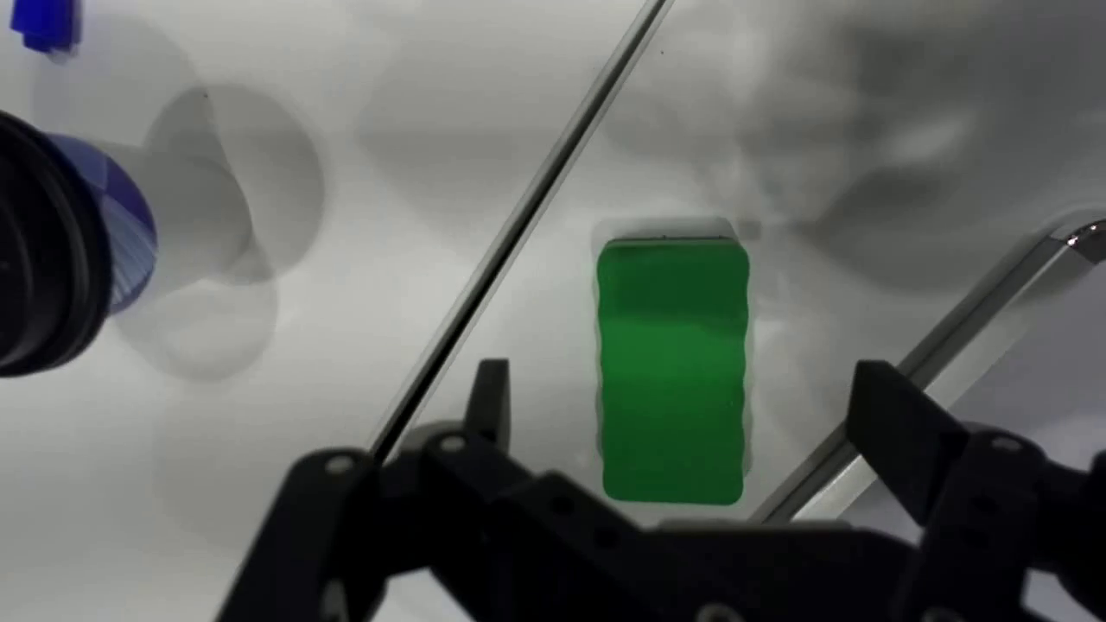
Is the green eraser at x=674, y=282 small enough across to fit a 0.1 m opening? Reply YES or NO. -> YES
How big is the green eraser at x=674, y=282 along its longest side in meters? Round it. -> 0.11 m.
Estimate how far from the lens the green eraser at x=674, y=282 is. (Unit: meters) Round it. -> Looks like 0.24 m.
